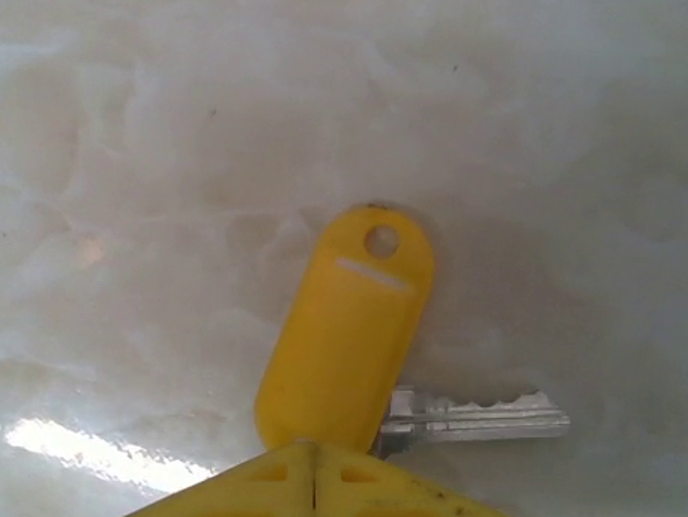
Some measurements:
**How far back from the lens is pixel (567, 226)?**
around 10.6 centimetres

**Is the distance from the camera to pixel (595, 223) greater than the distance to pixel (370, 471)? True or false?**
true

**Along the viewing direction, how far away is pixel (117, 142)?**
around 11.3 centimetres

